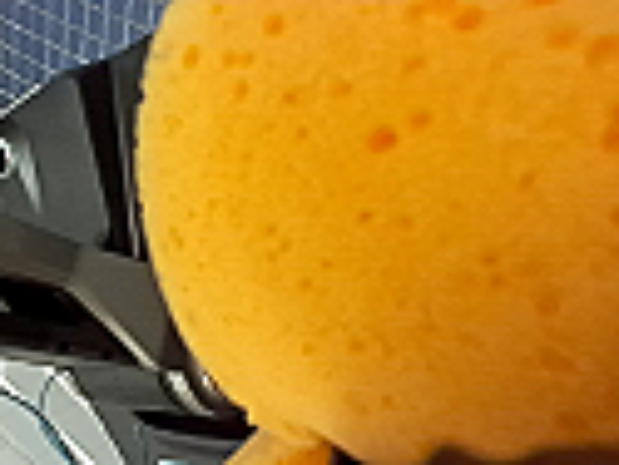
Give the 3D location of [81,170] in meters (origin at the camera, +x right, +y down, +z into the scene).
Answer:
(-0.256, -0.070, 0.486)

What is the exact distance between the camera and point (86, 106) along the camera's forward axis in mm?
477

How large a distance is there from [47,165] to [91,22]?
18.15 inches

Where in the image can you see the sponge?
(453, 210)

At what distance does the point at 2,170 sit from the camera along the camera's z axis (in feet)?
1.819

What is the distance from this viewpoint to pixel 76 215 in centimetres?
50.6

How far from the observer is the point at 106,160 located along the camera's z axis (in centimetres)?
48.6

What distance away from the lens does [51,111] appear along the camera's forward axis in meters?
0.489

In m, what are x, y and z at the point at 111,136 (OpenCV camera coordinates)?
(-0.225, -0.110, 0.491)

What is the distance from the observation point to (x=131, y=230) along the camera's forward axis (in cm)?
49.4

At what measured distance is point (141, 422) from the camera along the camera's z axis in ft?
1.662

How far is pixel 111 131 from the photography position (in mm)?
491
